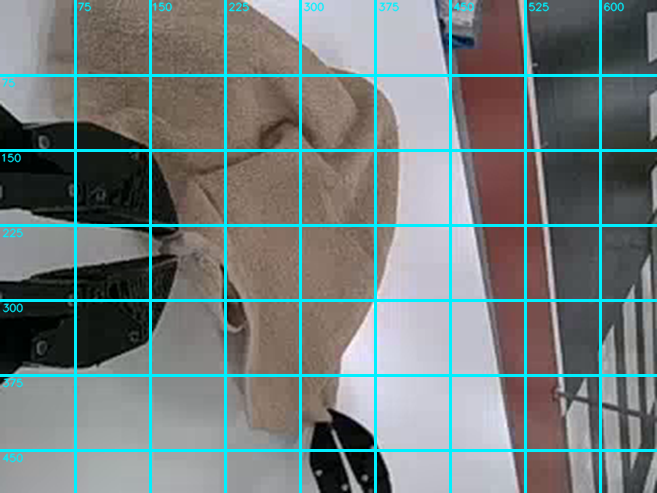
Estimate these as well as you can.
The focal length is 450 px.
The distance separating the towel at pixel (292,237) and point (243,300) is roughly 0.06 m.
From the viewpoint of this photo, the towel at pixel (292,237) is 0.33 m away.
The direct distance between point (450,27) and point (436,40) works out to 1.60 m.
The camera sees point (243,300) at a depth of 0.31 m.
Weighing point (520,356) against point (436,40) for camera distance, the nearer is point (436,40).
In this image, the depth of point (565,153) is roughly 3.30 m.
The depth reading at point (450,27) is 1.93 m.
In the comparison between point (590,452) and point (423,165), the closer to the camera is point (423,165).
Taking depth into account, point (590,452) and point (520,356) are 2.09 m apart.
